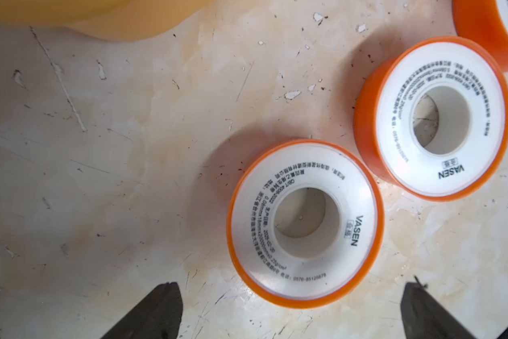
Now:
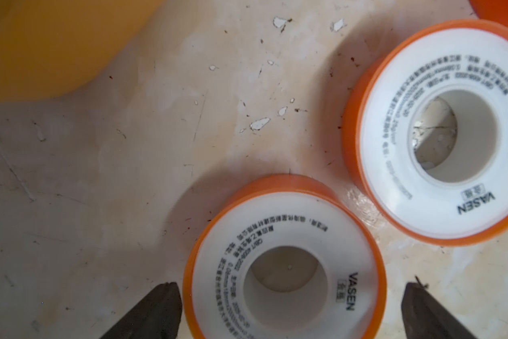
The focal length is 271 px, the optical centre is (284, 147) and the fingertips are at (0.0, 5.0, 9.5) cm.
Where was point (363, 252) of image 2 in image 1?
[369, 200]
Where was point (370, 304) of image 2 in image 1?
[369, 243]
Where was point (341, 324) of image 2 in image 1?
[346, 256]
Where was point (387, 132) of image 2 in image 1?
[396, 109]
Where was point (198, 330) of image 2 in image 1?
[233, 251]
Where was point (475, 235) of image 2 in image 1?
[449, 195]
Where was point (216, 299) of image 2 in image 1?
[250, 225]
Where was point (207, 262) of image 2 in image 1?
[247, 195]
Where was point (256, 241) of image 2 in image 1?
[289, 181]
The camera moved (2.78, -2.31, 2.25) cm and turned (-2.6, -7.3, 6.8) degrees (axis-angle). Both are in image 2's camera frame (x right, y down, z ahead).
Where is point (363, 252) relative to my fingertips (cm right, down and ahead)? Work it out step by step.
In image 1: (369, 200)
Lens distortion: small
With the camera's turn undone = (369, 200) rotated by (2.6, 7.3, -6.8) degrees = (413, 177)
Shift in y = 177 - 252 = -75 px
Pixels from centre = 177 - 147 = 30 px
Depth = (focal length · move down - pixels from centre · move ahead) / shift = (271 · (-2.31) - 30 · 2.25) / (-75) = (-626.01 - 67.5) / (-75) = -693.51 / (-75) = 9.2 cm
Right of the camera ≈ 2.7 cm
Down from the camera ≈ 3.3 cm
From the fingertips = (right, down, depth) - fingertips = (2.7, 3.3, 9.2) - (0.0, 5.0, 9.5) = (2.7, -1.7, -0.3) cm
Would the fingertips close on that exact spot? maybe
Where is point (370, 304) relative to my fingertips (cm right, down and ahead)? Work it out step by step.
In image 1: (369, 243)
Lens distortion: small
With the camera's turn undone = (369, 243) rotated by (2.6, 7.3, -6.8) degrees = (418, 221)
Shift in y = 221 - 304 = -83 px
Pixels from centre = 221 - 147 = 74 px
Depth = (focal length · move down - pixels from centre · move ahead) / shift = (271 · (-2.31) - 74 · 2.25) / (-83) = (-626.01 - 166.5) / (-83) = -792.51 / (-83) = 9.5 cm
Right of the camera ≈ 3.0 cm
Down from the camera ≈ 5.2 cm
From the fingertips = (right, down, depth) - fingertips = (3.0, 5.2, 9.5) - (0.0, 5.0, 9.5) = (3.0, 0.2, 0.0) cm
Would the fingertips close on that exact spot? maybe
